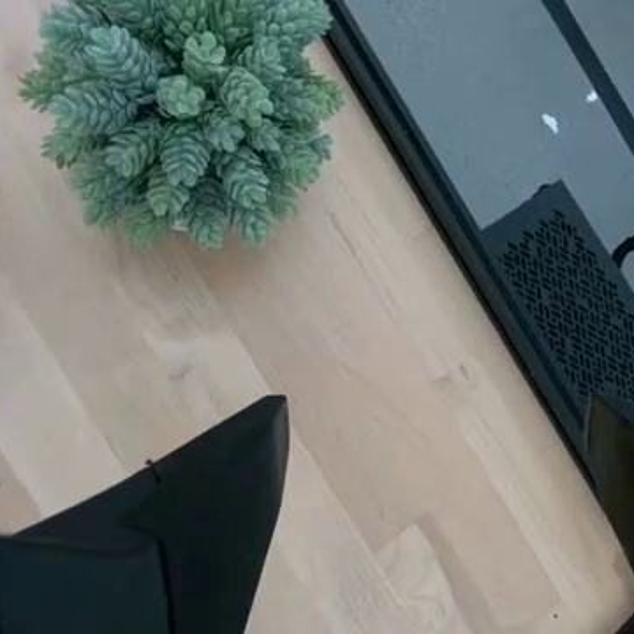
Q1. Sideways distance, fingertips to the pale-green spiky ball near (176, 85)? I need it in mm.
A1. left 95

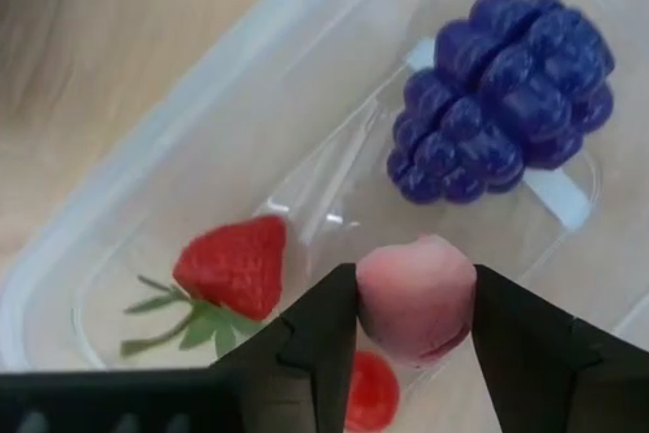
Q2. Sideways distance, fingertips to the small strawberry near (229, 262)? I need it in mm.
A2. left 51

